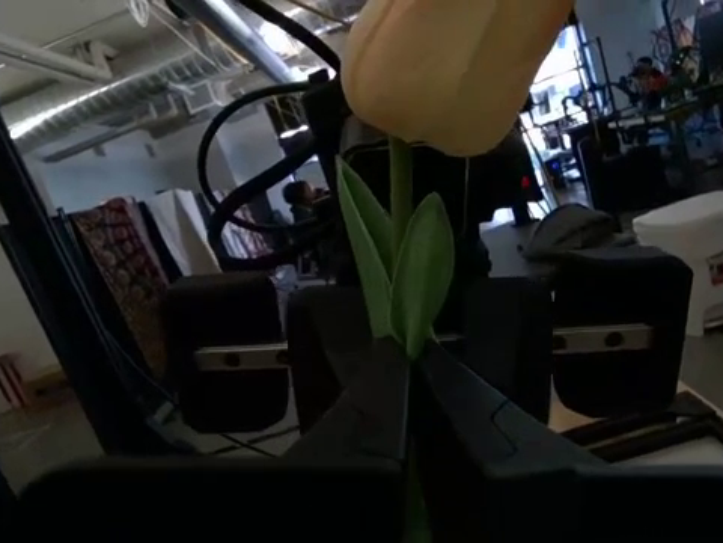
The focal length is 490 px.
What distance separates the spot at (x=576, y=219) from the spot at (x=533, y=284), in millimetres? Roughly 1052 mm.
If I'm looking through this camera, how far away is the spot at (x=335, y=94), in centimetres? Roughly 22.5 cm.
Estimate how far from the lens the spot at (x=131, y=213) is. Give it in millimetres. Roughly 4073 mm.
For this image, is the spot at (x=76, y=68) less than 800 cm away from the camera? Yes.
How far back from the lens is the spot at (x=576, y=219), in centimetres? Roughly 111.2 cm.
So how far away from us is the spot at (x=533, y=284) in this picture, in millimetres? Roughly 161 mm.
